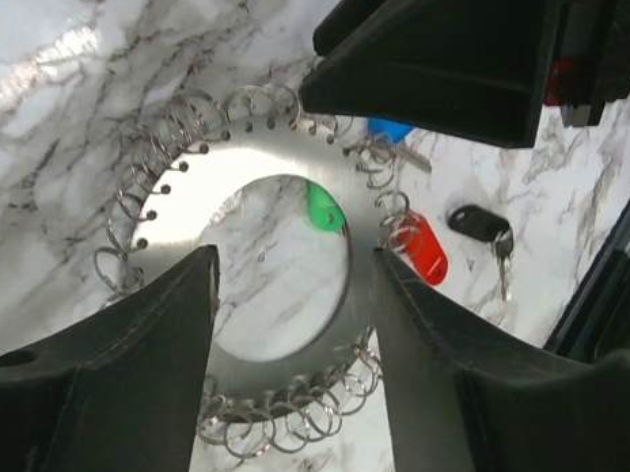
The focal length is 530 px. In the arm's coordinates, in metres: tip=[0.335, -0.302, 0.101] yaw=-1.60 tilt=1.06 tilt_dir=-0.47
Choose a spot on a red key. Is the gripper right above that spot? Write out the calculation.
Red key: pixel (425, 252)
Where the gripper would land: (177, 245)
Error right in the image ≈ 0.149 m
Error up in the image ≈ -0.011 m
Image right, in the arm's axes = (cos(yaw), sin(yaw)) = (cos(-1.60), sin(-1.60)) = (-0.029, -1.000)
Image up, in the arm's axes = (-sin(yaw), cos(yaw)) = (1.000, -0.029)
Move = error right × image right + error up × image up = 0.149 × (-0.029, -1.000) + (-0.011) × (1.000, -0.029) = (-0.015, -0.149) m
Target = tip + move = (0.335, -0.302) + (-0.015, -0.149) = (0.320, -0.451) m
Distance to move = √((-0.015)² + (-0.149)²) = 0.150 m
Lined up (within 0.02 m)? 0.150 ≥ 0.02, so no
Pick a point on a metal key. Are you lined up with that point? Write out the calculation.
Metal key: pixel (504, 246)
Where the gripper would land: (177, 245)
Error right in the image ≈ 0.230 m
Error up in the image ≈ -0.010 m
Image right, in the arm's axes = (cos(yaw), sin(yaw)) = (cos(-1.60), sin(-1.60)) = (-0.029, -1.000)
Image up, in the arm's axes = (-sin(yaw), cos(yaw)) = (1.000, -0.029)
Move = error right × image right + error up × image up = 0.230 × (-0.029, -1.000) + (-0.010) × (1.000, -0.029) = (-0.017, -0.230) m
Target = tip + move = (0.335, -0.302) + (-0.017, -0.230) = (0.318, -0.532) m
Distance to move = √((-0.017)² + (-0.230)²) = 0.231 m
Lined up (within 0.02 m)? 0.231 ≥ 0.02, so no
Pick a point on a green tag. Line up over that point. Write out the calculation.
Green tag: pixel (326, 213)
Where the gripper would land: (177, 245)
Error right in the image ≈ 0.076 m
Error up in the image ≈ 0.012 m
Image right, in the arm's axes = (cos(yaw), sin(yaw)) = (cos(-1.60), sin(-1.60)) = (-0.029, -1.000)
Image up, in the arm's axes = (-sin(yaw), cos(yaw)) = (1.000, -0.029)
Move = error right × image right + error up × image up = 0.076 × (-0.029, -1.000) + 0.012 × (1.000, -0.029) = (0.010, -0.076) m
Target = tip + move = (0.335, -0.302) + (0.010, -0.076) = (0.345, -0.378) m
Distance to move = √(0.010² + (-0.076)²) = 0.077 m
Lined up already (within 0.02 m)? 0.077 ≥ 0.02, so no
